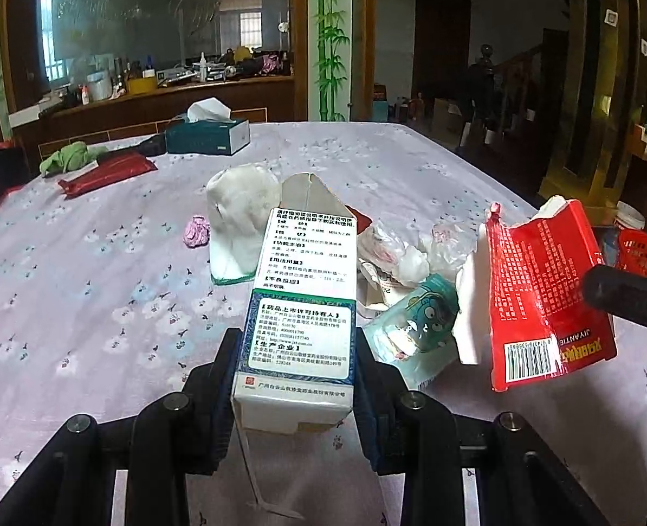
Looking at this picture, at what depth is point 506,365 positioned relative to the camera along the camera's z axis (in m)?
0.119

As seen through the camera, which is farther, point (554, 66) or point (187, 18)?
point (554, 66)

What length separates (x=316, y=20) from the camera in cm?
104.6

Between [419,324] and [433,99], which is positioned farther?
[433,99]

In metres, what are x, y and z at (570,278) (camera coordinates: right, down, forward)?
(0.120, 0.009, 0.128)

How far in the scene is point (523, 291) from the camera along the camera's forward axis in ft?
0.451

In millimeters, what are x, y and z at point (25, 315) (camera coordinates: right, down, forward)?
(-273, 53, 213)

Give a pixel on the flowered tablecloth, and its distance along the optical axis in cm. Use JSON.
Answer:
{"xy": [79, 269], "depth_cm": 27.5}

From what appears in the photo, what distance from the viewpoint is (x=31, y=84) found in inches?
34.15

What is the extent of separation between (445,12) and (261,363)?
17.992ft

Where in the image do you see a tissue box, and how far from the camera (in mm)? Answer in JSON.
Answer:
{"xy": [207, 134], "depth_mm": 541}

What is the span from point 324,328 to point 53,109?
4.605ft

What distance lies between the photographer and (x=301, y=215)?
127mm

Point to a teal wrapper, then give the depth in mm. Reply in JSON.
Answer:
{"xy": [415, 324], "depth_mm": 192}

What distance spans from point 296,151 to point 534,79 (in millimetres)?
3445

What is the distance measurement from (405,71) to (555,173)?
330.8 centimetres

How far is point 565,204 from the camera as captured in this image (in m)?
0.132

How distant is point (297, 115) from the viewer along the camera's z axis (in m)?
1.148

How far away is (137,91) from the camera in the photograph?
926 millimetres

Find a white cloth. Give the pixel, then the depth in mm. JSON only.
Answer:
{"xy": [238, 220], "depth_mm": 240}

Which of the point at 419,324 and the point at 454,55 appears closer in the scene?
the point at 419,324

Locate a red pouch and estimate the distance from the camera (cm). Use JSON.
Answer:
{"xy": [107, 172], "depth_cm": 45.8}
